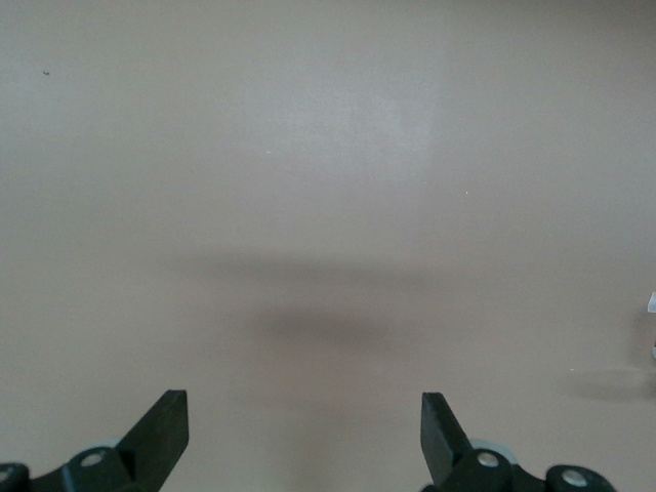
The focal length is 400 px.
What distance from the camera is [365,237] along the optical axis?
1.822ft

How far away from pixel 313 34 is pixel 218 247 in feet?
1.022

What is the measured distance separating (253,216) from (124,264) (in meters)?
0.202

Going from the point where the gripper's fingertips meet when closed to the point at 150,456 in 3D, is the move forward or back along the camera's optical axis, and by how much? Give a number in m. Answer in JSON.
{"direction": "back", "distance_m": 0.044}

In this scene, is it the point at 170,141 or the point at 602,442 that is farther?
the point at 602,442

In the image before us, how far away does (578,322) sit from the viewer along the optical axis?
1.873 feet

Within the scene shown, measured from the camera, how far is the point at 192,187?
548mm

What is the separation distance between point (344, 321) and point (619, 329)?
39.9cm

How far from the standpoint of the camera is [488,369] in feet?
1.921

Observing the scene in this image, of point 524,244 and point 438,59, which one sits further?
point 524,244

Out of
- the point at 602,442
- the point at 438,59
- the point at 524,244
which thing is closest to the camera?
the point at 438,59

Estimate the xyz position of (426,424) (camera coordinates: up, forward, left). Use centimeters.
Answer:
(-6.2, 14.1, -3.4)

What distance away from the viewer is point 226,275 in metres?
0.569

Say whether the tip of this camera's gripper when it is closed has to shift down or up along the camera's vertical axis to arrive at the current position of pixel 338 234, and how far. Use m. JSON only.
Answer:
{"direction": "up", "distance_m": 0.085}

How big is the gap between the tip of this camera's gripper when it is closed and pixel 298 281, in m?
0.406

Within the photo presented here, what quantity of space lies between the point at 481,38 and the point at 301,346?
48.4cm

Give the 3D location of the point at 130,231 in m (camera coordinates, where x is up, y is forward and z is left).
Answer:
(0.027, 0.560, 0.284)

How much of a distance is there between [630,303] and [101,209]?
765 millimetres

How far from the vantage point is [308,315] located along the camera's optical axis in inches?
22.70

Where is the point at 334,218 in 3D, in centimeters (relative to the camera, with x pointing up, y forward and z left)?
(4.4, 55.2, -0.5)

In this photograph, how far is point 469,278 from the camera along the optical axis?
1.846 ft

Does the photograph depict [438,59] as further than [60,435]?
No

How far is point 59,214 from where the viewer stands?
55.8 centimetres

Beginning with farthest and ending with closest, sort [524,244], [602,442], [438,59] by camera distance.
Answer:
1. [602,442]
2. [524,244]
3. [438,59]

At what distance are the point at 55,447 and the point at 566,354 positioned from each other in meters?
0.796

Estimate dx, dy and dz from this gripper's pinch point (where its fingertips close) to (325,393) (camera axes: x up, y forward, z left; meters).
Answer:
(-0.152, 0.432, -0.002)

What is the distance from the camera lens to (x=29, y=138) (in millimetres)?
541
